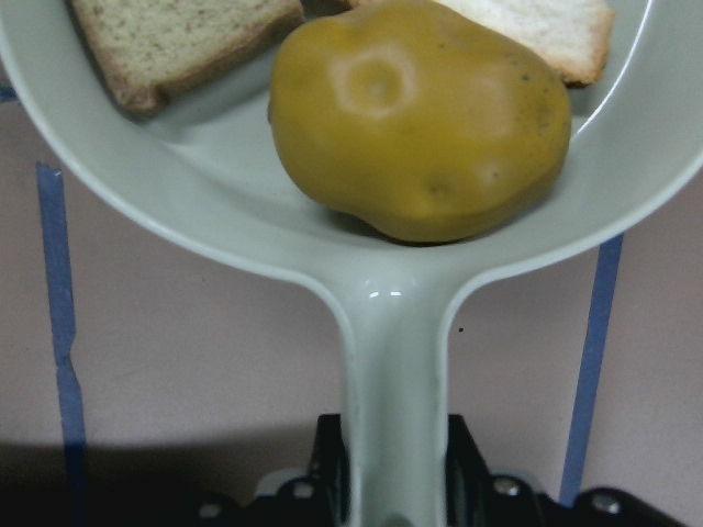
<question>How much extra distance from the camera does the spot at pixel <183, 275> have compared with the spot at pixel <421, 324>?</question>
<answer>0.080m</answer>
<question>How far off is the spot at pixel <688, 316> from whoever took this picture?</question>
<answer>0.237m</answer>
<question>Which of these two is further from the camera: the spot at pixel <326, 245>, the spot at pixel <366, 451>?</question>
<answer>the spot at pixel <326, 245></answer>
